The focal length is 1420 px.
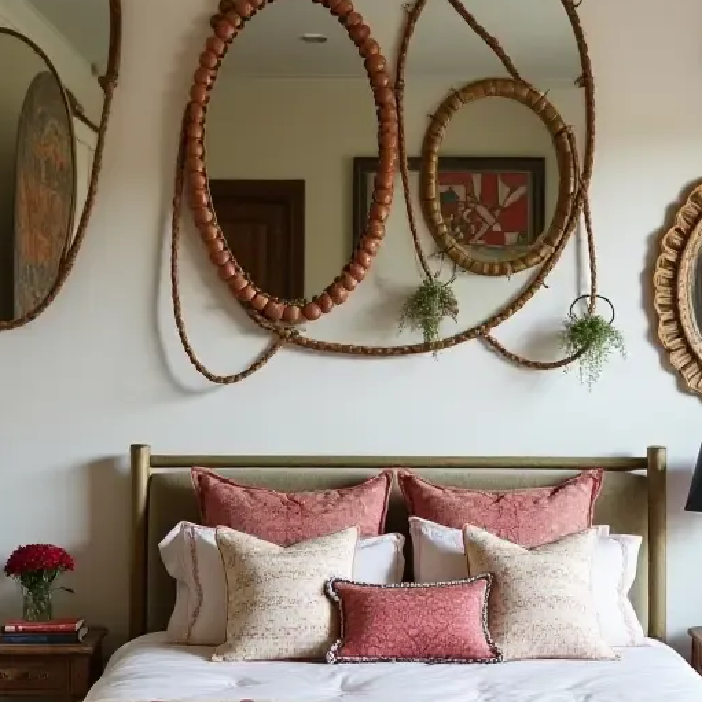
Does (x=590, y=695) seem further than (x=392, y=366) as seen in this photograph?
No

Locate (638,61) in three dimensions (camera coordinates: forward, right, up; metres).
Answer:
(4.93, 0.98, 0.99)

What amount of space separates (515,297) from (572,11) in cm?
98

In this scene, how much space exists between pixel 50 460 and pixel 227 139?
4.08 ft

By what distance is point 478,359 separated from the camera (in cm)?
487

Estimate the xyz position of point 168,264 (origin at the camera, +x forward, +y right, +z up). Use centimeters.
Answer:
(489, -62, 29)

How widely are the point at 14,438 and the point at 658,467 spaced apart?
2.19 m

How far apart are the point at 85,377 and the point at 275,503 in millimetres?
829

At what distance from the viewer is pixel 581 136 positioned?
492cm

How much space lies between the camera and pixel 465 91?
16.1 feet

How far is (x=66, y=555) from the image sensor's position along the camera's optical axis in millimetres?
4596

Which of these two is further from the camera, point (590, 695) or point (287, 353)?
point (287, 353)

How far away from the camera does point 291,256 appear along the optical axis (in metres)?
4.86

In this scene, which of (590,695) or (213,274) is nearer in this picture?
(590,695)

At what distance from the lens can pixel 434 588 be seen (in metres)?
4.13

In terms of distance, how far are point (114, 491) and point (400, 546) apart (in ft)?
3.38

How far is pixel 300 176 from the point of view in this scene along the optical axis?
4887 millimetres

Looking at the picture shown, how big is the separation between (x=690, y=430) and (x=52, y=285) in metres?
2.23

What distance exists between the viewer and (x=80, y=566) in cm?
484

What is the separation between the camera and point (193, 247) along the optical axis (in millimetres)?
4889

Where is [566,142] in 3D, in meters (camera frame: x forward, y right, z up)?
(4.89, 0.73, 0.71)
